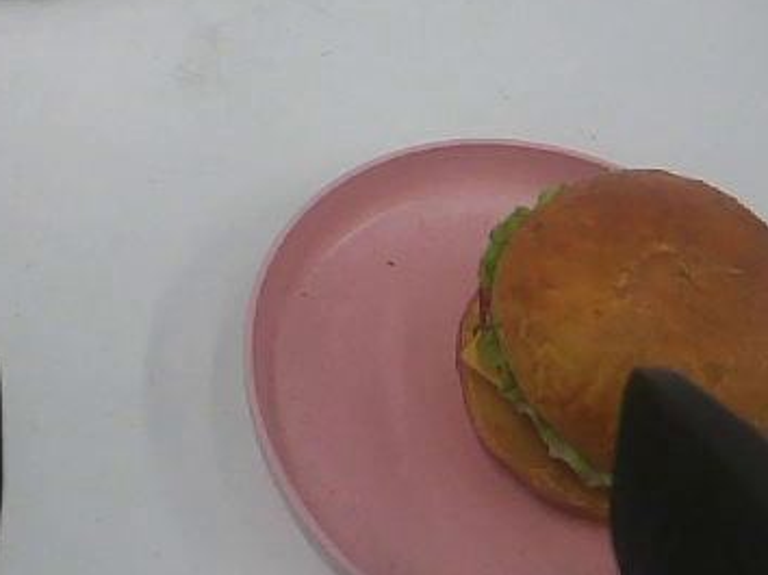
> What side-to-side motion aligns the claw with the pink plate @ x=365, y=389?
2.0 cm right.
> distance from fingertips to the burger @ x=647, y=326?
21.0 cm.
> Find the distance between the pink plate @ x=365, y=389 and the camera.
38.7 cm.
